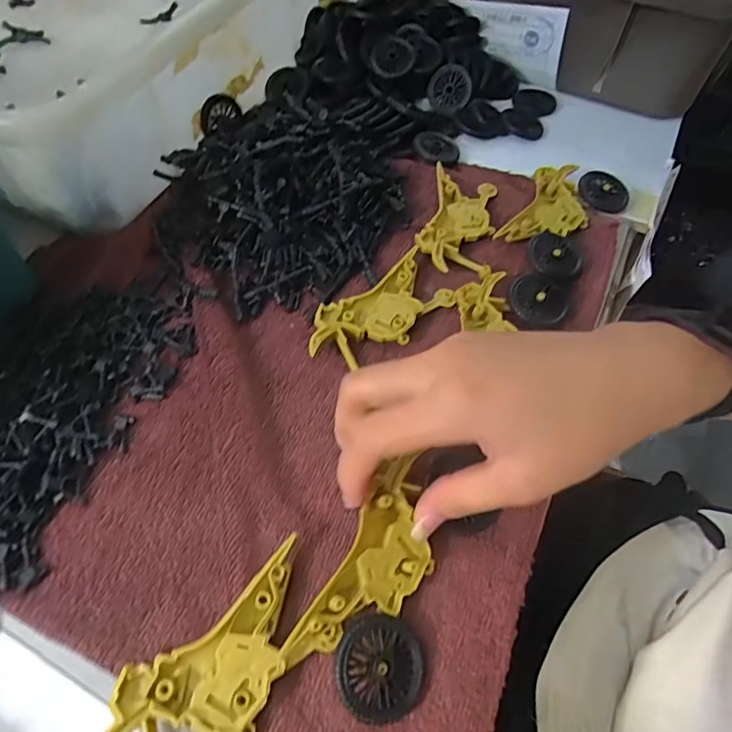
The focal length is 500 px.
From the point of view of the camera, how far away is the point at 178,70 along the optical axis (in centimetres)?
35.1

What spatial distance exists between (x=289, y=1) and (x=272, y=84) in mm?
67

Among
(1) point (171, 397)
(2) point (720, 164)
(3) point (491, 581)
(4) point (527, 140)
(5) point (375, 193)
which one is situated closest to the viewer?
(3) point (491, 581)

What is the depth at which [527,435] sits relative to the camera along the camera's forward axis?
190 mm

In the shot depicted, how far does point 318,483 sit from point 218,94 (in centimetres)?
31.5

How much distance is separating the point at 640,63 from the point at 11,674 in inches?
22.12

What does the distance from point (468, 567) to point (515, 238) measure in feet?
0.717

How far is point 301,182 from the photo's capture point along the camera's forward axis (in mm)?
362

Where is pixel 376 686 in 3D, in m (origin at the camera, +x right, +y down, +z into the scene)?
(0.004, 0.129, 0.202)

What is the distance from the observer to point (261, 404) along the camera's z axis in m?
0.279

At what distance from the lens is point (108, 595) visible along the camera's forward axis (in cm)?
22.5

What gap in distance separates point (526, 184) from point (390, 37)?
182mm

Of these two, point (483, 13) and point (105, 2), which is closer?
point (483, 13)

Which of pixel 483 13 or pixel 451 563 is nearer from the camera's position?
pixel 451 563

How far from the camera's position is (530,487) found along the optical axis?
7.62 inches

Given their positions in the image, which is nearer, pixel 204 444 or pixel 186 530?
pixel 186 530

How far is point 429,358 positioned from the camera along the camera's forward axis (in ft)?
0.670

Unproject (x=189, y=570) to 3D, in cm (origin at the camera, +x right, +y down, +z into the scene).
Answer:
(-8.2, 9.5, 23.2)

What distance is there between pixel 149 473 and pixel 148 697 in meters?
0.101

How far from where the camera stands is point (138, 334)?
0.989ft

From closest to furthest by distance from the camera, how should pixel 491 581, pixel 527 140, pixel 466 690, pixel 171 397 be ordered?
pixel 466 690
pixel 491 581
pixel 171 397
pixel 527 140

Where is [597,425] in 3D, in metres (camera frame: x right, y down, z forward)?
(0.090, 0.023, 0.195)

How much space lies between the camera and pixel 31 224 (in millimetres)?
345
